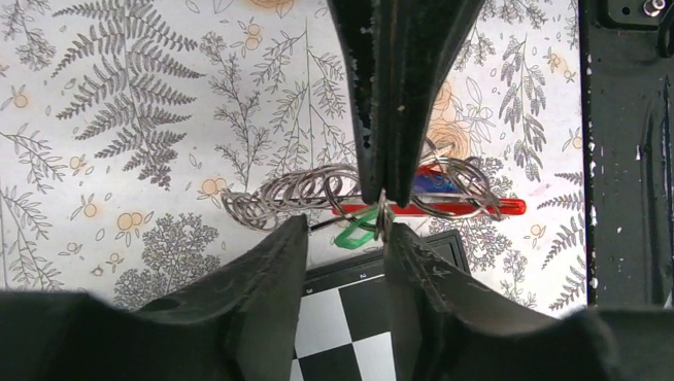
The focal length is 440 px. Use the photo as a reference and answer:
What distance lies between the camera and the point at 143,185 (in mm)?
302

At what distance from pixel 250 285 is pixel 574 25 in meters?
0.343

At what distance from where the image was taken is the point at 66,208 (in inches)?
11.76

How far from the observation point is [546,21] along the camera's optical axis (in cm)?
32.6

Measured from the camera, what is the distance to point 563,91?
1.062 ft

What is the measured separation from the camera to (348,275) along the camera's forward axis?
0.287m

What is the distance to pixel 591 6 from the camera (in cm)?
32.9

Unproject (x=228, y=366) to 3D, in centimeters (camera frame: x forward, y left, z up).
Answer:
(6.5, 1.6, -2.6)

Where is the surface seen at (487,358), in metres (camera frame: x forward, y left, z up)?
(0.045, -0.016, -0.017)

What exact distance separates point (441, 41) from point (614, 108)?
311mm

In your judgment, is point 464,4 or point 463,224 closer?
point 464,4

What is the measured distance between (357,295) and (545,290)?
13.9 cm

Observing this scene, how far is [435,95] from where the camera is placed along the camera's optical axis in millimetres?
91

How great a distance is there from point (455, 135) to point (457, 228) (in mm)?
66

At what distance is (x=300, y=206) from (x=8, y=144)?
0.655ft

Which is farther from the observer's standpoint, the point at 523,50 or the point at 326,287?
the point at 523,50

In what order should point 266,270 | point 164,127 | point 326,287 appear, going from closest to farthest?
1. point 266,270
2. point 326,287
3. point 164,127

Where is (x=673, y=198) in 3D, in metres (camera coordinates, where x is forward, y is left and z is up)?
(0.320, -0.250, -0.006)

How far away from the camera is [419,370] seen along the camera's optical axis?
0.272ft

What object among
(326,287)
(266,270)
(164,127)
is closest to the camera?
(266,270)

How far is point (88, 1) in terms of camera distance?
30.7 cm

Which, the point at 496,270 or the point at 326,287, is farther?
the point at 496,270

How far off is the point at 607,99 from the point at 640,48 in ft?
0.161
